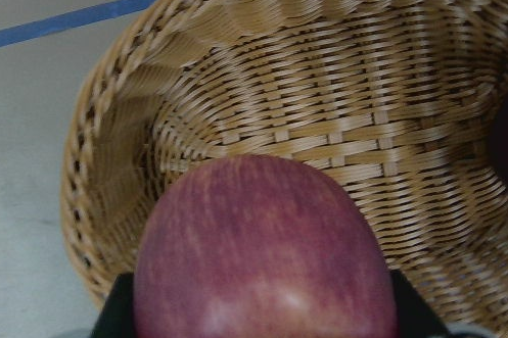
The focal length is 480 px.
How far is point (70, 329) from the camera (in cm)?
33.2
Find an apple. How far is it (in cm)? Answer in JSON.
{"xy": [262, 268], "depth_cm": 12.0}
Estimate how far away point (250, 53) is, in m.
0.290
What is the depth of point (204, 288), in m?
0.120
